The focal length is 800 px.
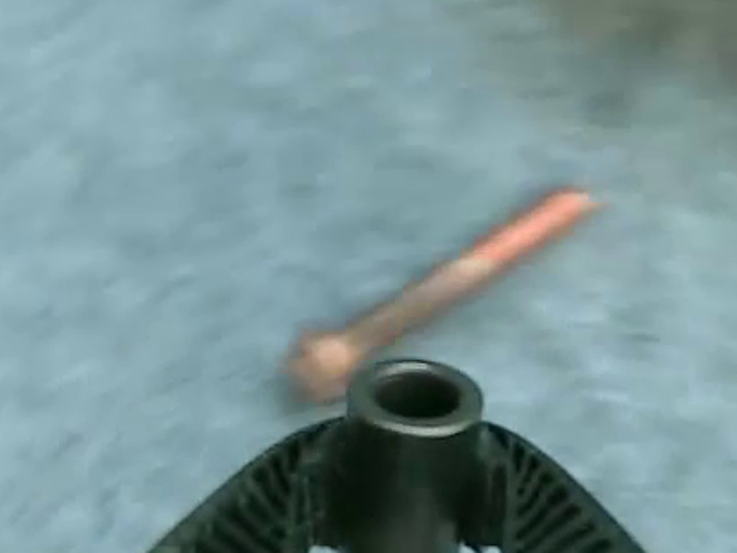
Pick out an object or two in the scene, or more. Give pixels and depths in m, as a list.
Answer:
- dark sleeve (398, 548): 0.112 m

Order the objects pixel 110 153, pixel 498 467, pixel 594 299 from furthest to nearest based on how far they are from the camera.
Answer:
pixel 110 153, pixel 594 299, pixel 498 467

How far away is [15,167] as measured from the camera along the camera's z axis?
0.208 metres

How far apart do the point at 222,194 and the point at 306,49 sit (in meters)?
0.040

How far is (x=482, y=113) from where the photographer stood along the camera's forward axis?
7.46 inches

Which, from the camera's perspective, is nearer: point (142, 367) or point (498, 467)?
point (498, 467)

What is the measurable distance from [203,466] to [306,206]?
65 millimetres

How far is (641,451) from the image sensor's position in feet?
0.572

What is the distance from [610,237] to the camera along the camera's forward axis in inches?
7.12

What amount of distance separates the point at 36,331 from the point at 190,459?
48mm

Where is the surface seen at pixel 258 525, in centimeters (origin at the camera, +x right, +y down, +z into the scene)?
(-1.3, 3.0, 9.9)

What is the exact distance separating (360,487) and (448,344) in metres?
0.078

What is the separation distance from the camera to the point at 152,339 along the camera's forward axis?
19.7 cm

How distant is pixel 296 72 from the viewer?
19.8 centimetres

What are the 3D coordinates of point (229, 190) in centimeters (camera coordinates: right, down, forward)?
(-3.3, -2.0, 19.8)

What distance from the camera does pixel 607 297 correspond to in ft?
0.589

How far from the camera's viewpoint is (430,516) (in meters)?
0.109

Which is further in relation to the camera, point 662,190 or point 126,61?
point 126,61
